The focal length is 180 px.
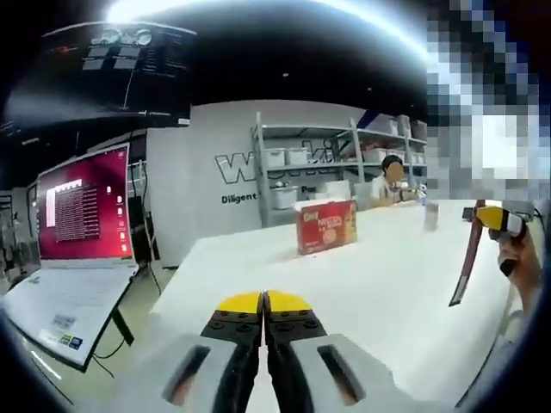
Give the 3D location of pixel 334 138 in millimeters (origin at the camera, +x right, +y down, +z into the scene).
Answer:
(1161, -1260, 2954)

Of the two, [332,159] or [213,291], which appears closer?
[213,291]

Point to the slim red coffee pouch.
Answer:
[469,259]

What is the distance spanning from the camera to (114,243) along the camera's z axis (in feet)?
0.807

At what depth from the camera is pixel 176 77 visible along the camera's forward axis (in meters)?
0.318

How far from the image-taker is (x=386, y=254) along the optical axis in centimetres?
48.1

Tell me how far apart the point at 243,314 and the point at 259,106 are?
123.67 inches

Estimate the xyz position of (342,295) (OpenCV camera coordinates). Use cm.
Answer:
(15.6, 18.6, 33.8)

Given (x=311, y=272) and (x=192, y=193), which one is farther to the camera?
(x=192, y=193)

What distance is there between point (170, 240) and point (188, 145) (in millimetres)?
1392

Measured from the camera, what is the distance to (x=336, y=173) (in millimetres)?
3053

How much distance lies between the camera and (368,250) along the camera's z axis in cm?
54.4

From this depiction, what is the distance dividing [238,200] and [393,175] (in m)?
2.116

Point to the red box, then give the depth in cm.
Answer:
(327, 226), 61.8 cm

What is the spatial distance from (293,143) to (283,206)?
3.892ft

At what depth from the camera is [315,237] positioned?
612 mm

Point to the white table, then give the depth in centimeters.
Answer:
(380, 283), 34.1 centimeters

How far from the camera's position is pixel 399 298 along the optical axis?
0.864 ft

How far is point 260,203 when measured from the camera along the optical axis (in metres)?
2.803
